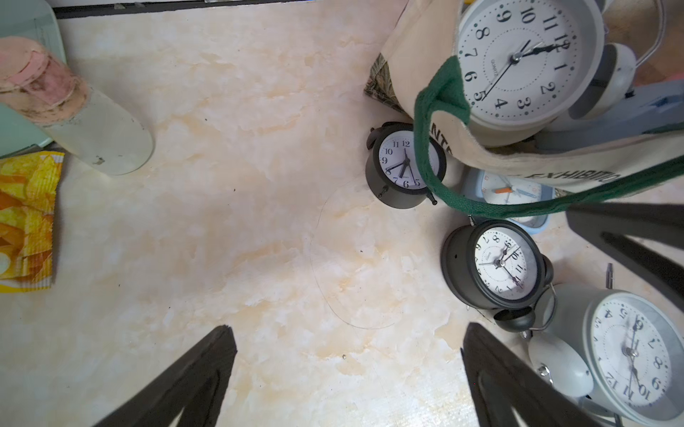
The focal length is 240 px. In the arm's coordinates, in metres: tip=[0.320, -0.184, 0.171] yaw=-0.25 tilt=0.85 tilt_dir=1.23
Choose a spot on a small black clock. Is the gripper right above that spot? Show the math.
Small black clock: at (497, 272)
Going straight down, the gripper lands at: (329, 318)
Error right in the image ~ 0.165 m
Error up in the image ~ 0.040 m
Image right, in the arm's axes = (cos(yaw), sin(yaw)) = (cos(-0.25), sin(-0.25)) = (0.969, -0.247)
Image up, in the arm's axes = (-sin(yaw), cos(yaw)) = (0.247, 0.969)
Move = error right * image right + error up * image up = 0.165 * (0.969, -0.247) + 0.040 * (0.247, 0.969) = (0.170, -0.002) m
New position = tip + move = (0.320, -0.184) + (0.170, -0.002) = (0.490, -0.186) m
Distance to move = sqrt(0.170**2 + (-0.002)**2) = 0.170 m
Lined up (within 0.02 m)? 0.170 >= 0.02, so no
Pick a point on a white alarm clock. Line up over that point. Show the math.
White alarm clock: at (530, 45)
Going straight down, the gripper lands at: (329, 318)
Error right in the image ~ 0.147 m
Error up in the image ~ 0.189 m
Image right, in the arm's axes = (cos(yaw), sin(yaw)) = (cos(-0.25), sin(-0.25)) = (0.969, -0.247)
Image up, in the arm's axes = (-sin(yaw), cos(yaw)) = (0.247, 0.969)
Move = error right * image right + error up * image up = 0.147 * (0.969, -0.247) + 0.189 * (0.247, 0.969) = (0.189, 0.147) m
New position = tip + move = (0.320, -0.184) + (0.189, 0.147) = (0.509, -0.037) m
Distance to move = sqrt(0.189**2 + 0.147**2) = 0.239 m
Lined up to begin with (within 0.02 m)? 0.239 >= 0.02, so no
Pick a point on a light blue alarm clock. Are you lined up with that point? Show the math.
Light blue alarm clock: at (492, 189)
Going straight down, the gripper lands at: (329, 318)
Error right in the image ~ 0.187 m
Error up in the image ~ 0.130 m
Image right, in the arm's axes = (cos(yaw), sin(yaw)) = (cos(-0.25), sin(-0.25)) = (0.969, -0.247)
Image up, in the arm's axes = (-sin(yaw), cos(yaw)) = (0.247, 0.969)
Move = error right * image right + error up * image up = 0.187 * (0.969, -0.247) + 0.130 * (0.247, 0.969) = (0.213, 0.080) m
New position = tip + move = (0.320, -0.184) + (0.213, 0.080) = (0.533, -0.104) m
Distance to move = sqrt(0.213**2 + 0.080**2) = 0.228 m
Lined up (within 0.02 m)? 0.228 >= 0.02, so no
